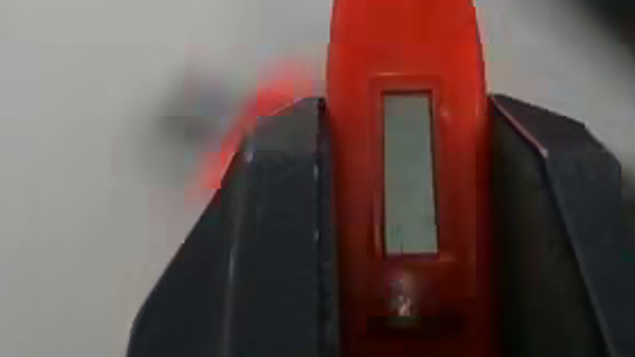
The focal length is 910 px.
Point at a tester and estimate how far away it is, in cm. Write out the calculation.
Pixel: (403, 105)
Endpoints: (326, 113), (487, 109)
Span in the image = sqrt((487 - 326)^2 + (113 - 109)^2) = 161 px
Physical span ≈ 1.6 cm
Distance = focal length * physical span / span in the image = 910 * 1.6 / 161 = 9.0 cm
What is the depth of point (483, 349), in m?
0.082
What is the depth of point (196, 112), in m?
0.175
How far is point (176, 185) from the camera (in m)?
0.165
